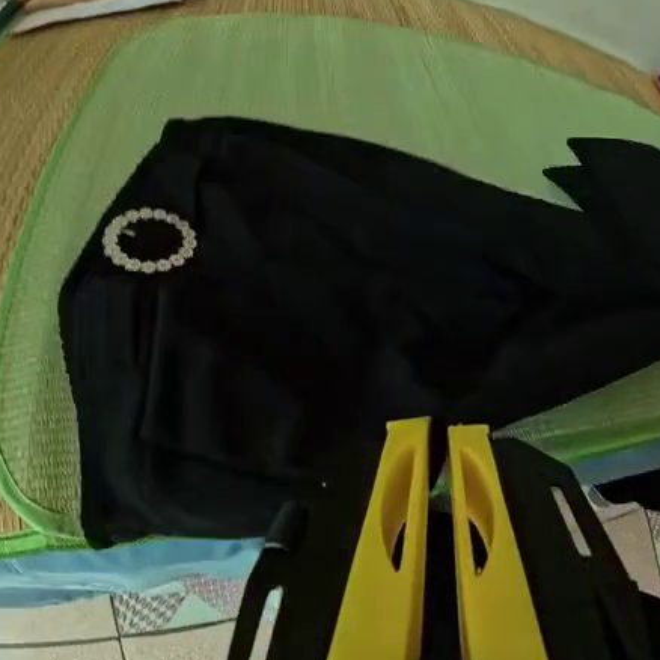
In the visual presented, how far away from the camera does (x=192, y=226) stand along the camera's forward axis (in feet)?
1.23

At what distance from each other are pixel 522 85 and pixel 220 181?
0.60 meters

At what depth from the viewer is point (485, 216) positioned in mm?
423

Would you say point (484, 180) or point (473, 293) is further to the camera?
point (484, 180)

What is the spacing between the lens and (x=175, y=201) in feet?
1.28

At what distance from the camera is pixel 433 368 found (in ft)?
1.10

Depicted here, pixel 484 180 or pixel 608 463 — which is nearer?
pixel 608 463

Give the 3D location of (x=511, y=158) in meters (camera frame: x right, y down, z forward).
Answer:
(0.236, -0.252, 0.546)

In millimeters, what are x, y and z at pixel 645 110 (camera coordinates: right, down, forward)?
(709, -600, 799)

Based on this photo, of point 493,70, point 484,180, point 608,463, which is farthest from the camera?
point 493,70

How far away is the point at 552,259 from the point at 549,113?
0.42 metres

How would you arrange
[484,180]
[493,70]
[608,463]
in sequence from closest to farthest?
[608,463] < [484,180] < [493,70]

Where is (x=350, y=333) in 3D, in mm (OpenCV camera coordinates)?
(16, 3, 341)

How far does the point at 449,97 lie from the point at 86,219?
51.5 cm

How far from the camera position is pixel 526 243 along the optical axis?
411 mm

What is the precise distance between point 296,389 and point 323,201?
19.2cm

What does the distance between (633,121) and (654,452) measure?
77.5cm

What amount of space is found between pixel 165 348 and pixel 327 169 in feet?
0.79

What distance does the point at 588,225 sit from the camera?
452 mm

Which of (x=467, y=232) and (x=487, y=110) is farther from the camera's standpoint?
(x=487, y=110)

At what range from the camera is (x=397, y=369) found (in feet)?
1.07

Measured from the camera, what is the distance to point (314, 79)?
0.57 meters

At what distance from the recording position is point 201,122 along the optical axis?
1.540 feet
